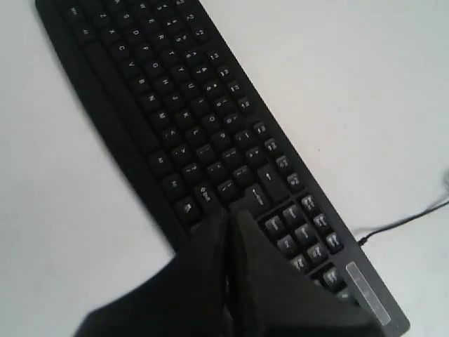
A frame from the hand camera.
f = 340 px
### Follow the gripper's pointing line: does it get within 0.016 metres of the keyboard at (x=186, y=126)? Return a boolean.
False

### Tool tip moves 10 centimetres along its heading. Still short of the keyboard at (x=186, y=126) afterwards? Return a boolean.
True

